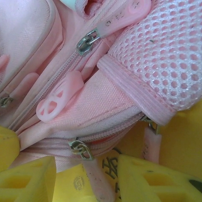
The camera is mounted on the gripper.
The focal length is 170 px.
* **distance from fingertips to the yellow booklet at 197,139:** 5.8cm
